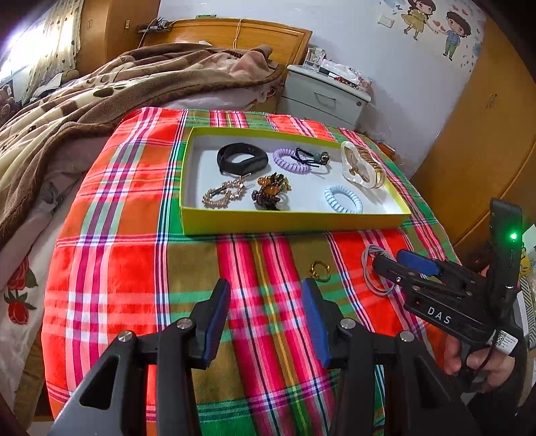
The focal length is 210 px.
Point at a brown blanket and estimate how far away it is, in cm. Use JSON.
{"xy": [159, 85], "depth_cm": 38.5}
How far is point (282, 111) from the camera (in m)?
0.876
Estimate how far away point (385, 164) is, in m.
0.378
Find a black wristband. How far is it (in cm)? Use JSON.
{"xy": [250, 165], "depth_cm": 22.4}
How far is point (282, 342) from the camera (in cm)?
13.5
